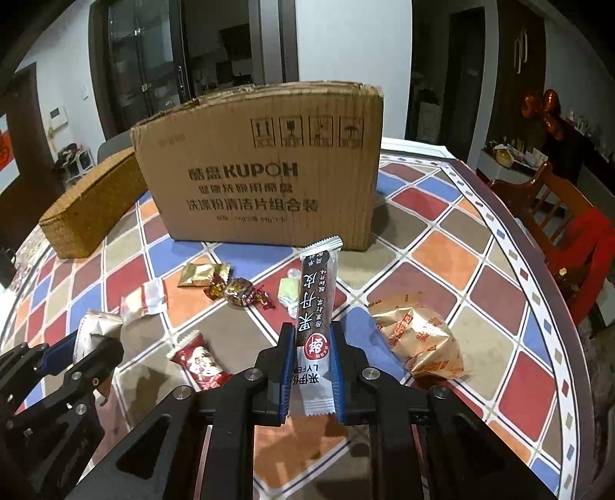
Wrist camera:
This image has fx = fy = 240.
**What's the depth to the surface at column 147, row 152?**
16.7 centimeters.

**How far is the surface at column 168, row 439 located from the surface at column 253, row 230?**
Somewhere around 20.7 centimeters.

**Now find how far the surface at column 147, row 152 is from the surface at column 314, row 95.**
The distance is about 16.3 centimeters.

**The surface at column 255, row 348 is how far from the camera?**
Estimated at 17.0 centimeters.

